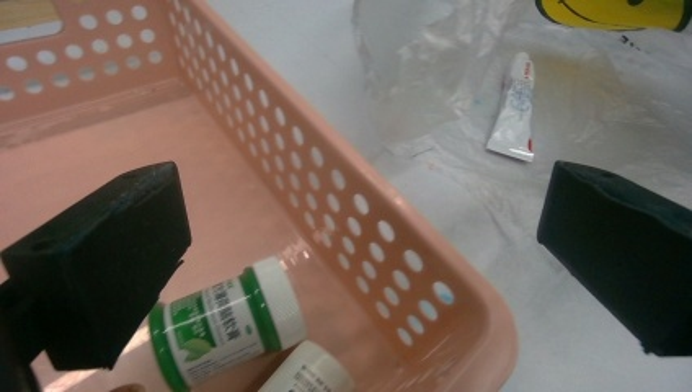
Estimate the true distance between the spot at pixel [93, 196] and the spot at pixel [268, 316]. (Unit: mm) 89
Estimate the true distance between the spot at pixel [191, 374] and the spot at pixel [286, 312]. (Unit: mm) 42
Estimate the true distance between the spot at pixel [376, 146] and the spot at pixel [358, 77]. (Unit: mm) 79
